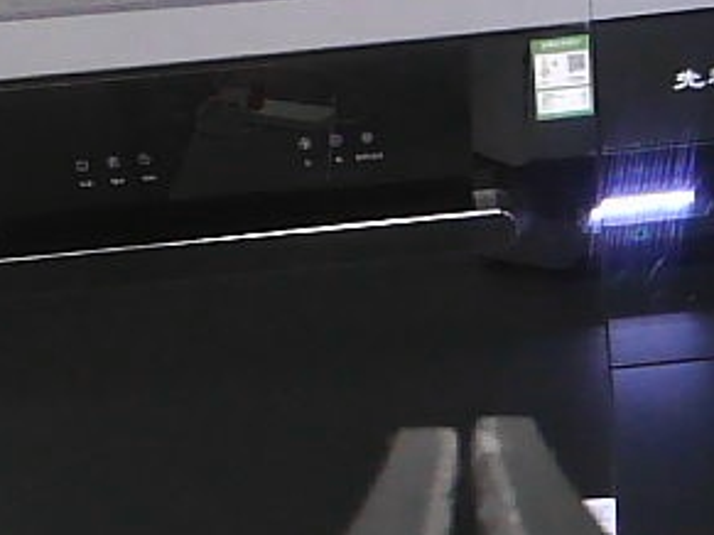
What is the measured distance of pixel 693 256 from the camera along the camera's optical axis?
3.234ft

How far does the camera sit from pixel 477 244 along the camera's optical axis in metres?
0.96

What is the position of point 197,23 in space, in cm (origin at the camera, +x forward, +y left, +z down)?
(91.0, 11.8, -18.1)

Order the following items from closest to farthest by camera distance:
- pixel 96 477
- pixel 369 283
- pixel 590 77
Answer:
1. pixel 590 77
2. pixel 369 283
3. pixel 96 477

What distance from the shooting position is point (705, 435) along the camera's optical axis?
42.17 inches

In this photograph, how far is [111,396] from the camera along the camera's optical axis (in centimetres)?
103.4

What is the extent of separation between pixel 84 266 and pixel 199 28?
207 mm

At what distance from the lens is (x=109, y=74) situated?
0.93 metres

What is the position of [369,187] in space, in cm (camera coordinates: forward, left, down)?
(96.8, -0.9, -6.3)

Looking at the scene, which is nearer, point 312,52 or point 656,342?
point 312,52

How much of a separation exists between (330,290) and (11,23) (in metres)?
0.32

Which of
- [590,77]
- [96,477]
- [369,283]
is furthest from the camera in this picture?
[96,477]

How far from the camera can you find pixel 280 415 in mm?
1071

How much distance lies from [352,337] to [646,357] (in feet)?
0.83

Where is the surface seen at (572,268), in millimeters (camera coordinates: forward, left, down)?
(995, -177, 2)

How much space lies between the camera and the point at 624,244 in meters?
0.98

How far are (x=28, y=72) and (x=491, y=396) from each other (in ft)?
1.52

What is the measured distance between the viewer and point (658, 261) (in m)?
0.99

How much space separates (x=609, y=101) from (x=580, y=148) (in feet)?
0.14

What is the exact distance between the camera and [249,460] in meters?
1.09

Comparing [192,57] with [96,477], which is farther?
[96,477]

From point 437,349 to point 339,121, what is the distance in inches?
8.69
